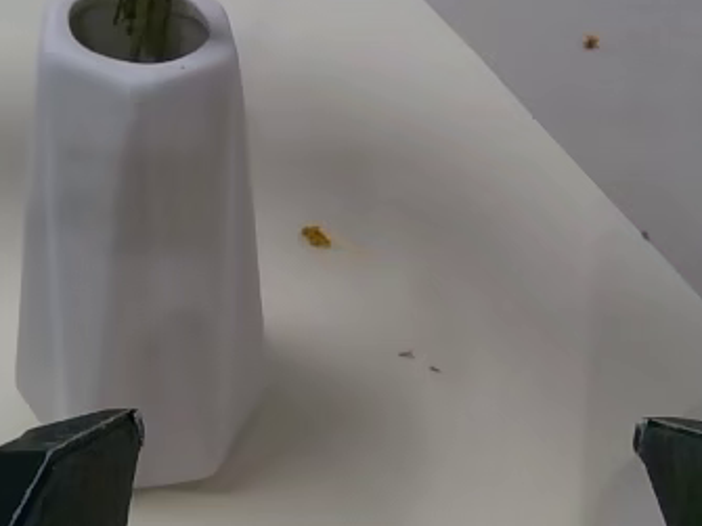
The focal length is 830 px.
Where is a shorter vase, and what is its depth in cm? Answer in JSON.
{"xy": [137, 248], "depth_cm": 19.7}
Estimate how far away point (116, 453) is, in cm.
9.6
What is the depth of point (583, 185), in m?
0.41
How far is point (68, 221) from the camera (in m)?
0.20
